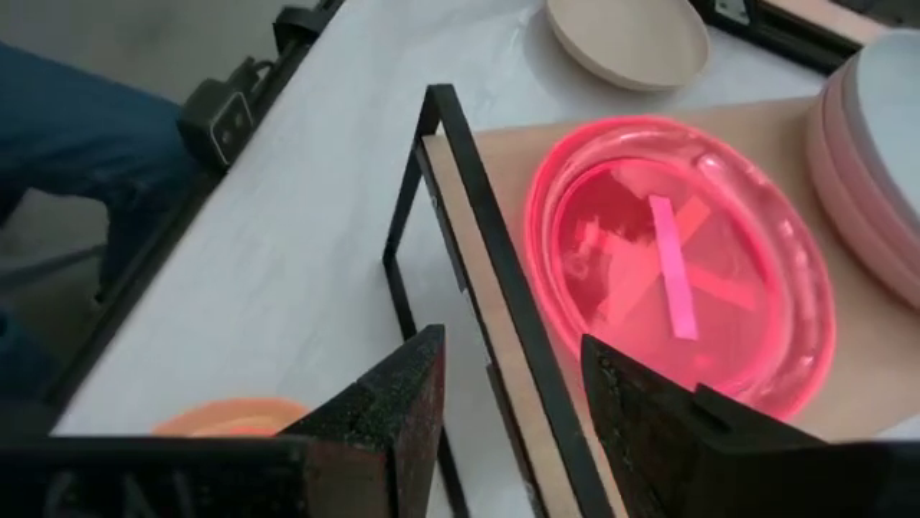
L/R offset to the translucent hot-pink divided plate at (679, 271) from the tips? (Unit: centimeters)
Should be 9.3 cm to the right.
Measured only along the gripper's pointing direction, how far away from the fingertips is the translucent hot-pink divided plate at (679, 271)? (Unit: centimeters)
11.0 cm or so.
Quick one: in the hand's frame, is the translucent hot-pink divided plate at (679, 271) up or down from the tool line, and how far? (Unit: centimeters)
It's 2.6 cm down in the gripper's frame.
